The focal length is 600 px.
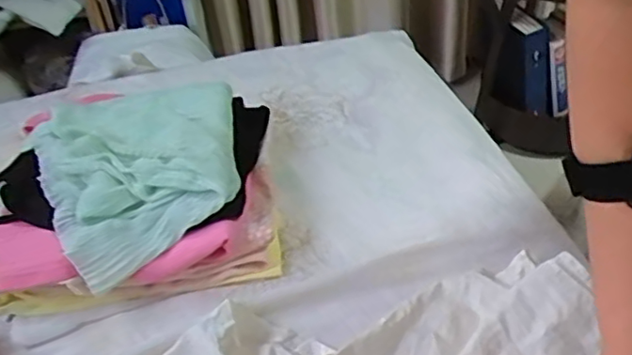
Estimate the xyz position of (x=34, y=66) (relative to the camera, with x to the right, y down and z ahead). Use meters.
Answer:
(-0.535, -0.212, 1.139)

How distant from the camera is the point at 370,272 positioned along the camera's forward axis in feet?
1.760

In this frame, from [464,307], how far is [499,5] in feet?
3.064

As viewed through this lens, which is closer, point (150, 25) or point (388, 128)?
point (388, 128)

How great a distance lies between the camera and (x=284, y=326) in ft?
1.688

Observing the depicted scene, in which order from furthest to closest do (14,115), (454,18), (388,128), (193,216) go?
1. (454,18)
2. (14,115)
3. (388,128)
4. (193,216)

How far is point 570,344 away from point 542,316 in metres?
0.029

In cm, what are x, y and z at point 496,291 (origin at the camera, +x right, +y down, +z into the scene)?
(15.1, 9.6, 50.4)

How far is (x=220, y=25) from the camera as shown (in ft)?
4.321

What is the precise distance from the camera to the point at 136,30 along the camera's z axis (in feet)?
3.691

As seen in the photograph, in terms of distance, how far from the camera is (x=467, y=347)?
0.472 metres

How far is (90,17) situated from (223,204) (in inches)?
27.90

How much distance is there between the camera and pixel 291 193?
2.051 ft

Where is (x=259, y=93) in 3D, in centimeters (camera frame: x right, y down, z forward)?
(-7.3, -10.8, 76.8)

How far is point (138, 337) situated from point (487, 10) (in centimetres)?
107.2

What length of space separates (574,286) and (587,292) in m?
0.010

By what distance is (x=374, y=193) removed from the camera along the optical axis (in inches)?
25.09

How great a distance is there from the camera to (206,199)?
522 mm

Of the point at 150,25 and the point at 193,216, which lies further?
the point at 150,25

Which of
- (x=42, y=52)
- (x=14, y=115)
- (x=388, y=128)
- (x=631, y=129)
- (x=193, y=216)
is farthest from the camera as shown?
(x=42, y=52)

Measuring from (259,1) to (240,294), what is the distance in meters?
0.961

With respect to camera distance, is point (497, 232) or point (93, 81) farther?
point (93, 81)

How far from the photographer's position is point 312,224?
60.2 centimetres
